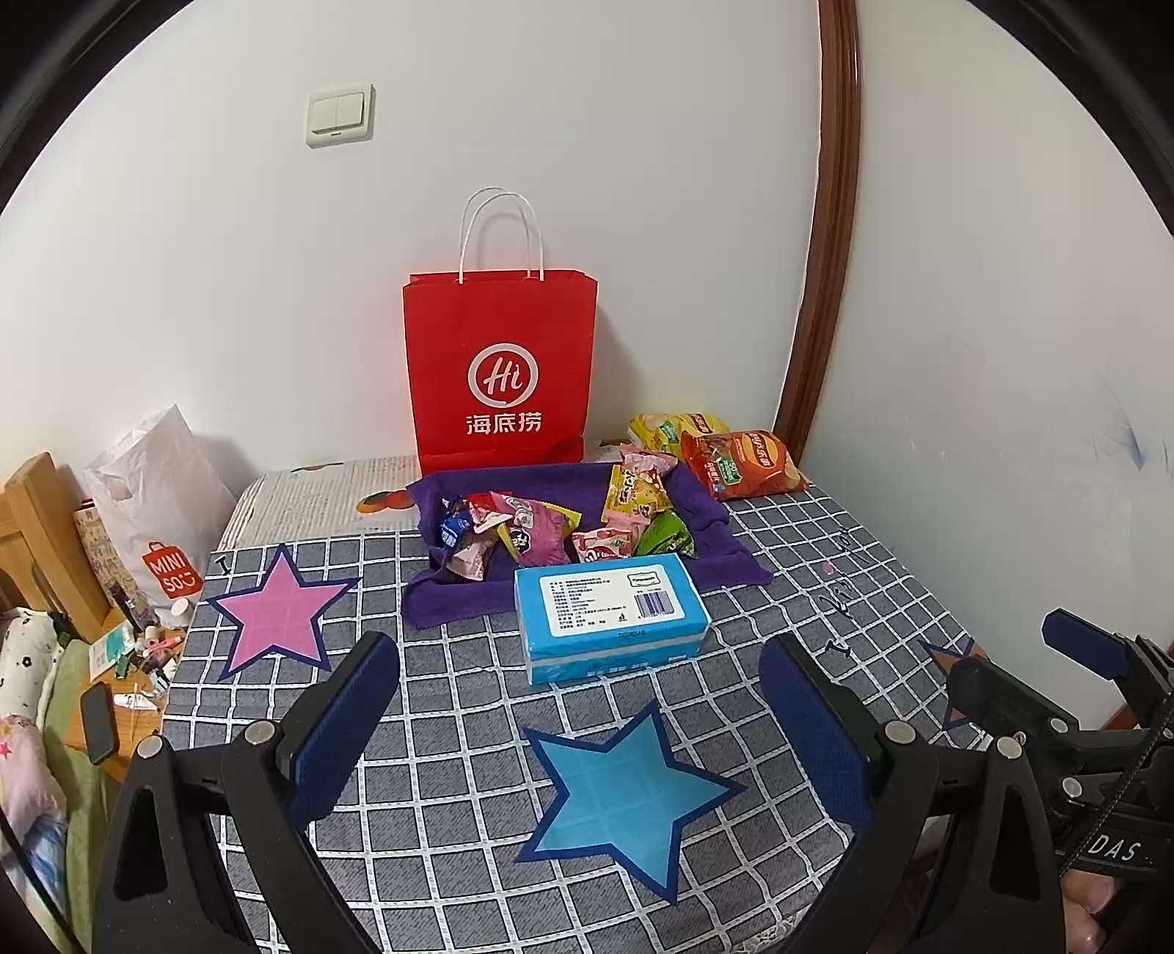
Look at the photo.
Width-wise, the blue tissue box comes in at 99 mm.
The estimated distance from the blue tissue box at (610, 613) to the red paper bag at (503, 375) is 313 mm.
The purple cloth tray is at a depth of 402 mm.
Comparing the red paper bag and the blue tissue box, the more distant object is the red paper bag.
